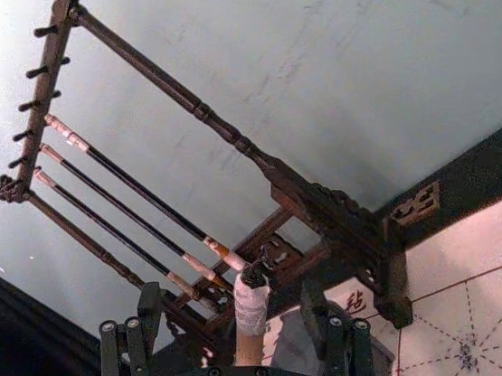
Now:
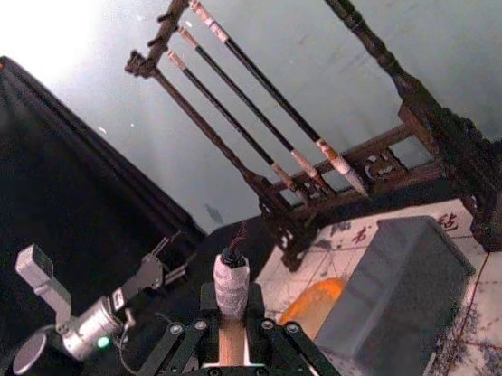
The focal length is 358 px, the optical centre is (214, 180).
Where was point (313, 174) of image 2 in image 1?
[212, 277]
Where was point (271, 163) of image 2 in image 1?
[167, 272]
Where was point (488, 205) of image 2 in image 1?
[383, 275]
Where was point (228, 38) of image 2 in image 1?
[89, 147]
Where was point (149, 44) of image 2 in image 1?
[11, 166]
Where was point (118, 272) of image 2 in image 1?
out of view
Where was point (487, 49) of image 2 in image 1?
[339, 127]
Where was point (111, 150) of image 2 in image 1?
[12, 290]
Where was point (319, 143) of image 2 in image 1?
[207, 241]
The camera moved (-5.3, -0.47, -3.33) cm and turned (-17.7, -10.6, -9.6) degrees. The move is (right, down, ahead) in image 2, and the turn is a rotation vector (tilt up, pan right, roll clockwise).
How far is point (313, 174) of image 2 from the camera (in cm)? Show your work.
In image 1: (212, 277)
Lens distortion: small
Corrected for the turn = (212, 277) rotated by (17.7, 10.6, 9.6) degrees = (271, 169)
Disparity in x = 271 - 313 = -42 px
Pixels from centre = 271 - 214 = 57 px
Depth = (focal length · move right - pixels from centre · move ahead) / disparity = (358 · (-5.3) - 57 · (-3.33)) / (-42) = (-1897.4 - (-189.81)) / (-42) = -1707.59 / (-42) = 40.7 cm
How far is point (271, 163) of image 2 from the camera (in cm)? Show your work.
In image 1: (167, 272)
Lens distortion: small
Corrected for the turn = (167, 272) rotated by (17.7, 10.6, 9.6) degrees = (229, 156)
Disparity in x = 229 - 271 = -42 px
Pixels from centre = 229 - 214 = 15 px
Depth = (focal length · move right - pixels from centre · move ahead) / disparity = (358 · (-5.3) - 15 · (-3.33)) / (-42) = (-1897.4 - (-49.95)) / (-42) = -1847.45 / (-42) = 44.0 cm
